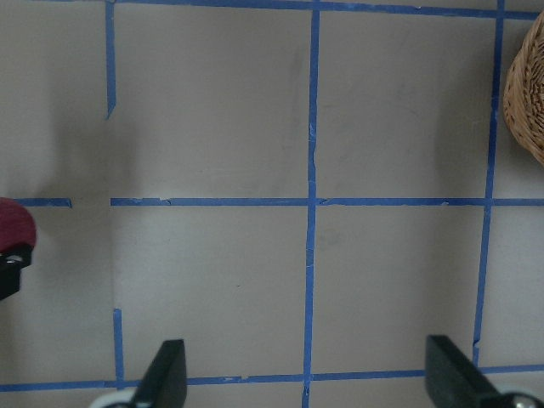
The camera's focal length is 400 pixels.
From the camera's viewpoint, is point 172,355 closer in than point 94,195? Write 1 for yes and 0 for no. 1
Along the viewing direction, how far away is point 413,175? 20.1 in
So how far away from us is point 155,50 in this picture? 18.3 in
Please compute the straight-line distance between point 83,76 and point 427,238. 18.6 in
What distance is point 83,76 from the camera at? 18.2 in
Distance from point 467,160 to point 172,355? 19.2 in
